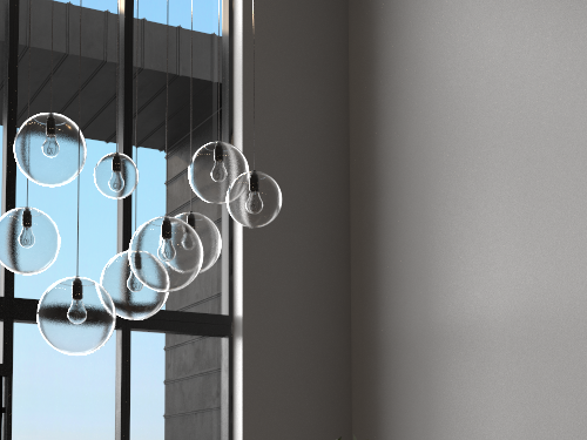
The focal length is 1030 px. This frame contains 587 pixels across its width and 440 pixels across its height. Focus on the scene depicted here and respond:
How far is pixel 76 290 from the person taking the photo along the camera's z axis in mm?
3024

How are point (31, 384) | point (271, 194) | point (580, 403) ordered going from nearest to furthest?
point (271, 194), point (580, 403), point (31, 384)

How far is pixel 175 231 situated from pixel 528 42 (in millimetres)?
4130

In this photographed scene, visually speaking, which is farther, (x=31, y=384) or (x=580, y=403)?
(x=31, y=384)

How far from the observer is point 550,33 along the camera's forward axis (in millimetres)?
6594

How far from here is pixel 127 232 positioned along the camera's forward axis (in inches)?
298

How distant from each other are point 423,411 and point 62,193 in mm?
3019

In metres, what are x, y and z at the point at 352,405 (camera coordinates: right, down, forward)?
(0.47, 1.44, 7.95)

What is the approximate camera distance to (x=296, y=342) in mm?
7851

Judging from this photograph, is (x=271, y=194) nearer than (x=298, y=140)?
Yes

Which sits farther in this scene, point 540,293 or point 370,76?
point 370,76

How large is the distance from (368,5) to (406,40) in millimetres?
706

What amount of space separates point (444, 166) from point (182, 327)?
2.20 metres

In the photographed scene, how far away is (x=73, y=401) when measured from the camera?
716 centimetres

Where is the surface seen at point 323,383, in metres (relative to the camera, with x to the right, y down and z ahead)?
(0.24, 1.25, 7.88)

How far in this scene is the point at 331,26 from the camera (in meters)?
8.67

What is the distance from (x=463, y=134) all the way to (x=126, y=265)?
13.7 ft

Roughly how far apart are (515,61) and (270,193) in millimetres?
3815

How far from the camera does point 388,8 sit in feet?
27.1

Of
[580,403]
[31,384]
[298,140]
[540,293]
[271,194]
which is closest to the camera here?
[271,194]

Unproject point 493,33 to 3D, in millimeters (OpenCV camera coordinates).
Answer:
(1291, -1180, 7076)

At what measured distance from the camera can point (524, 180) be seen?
659 centimetres

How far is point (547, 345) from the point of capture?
6175 mm
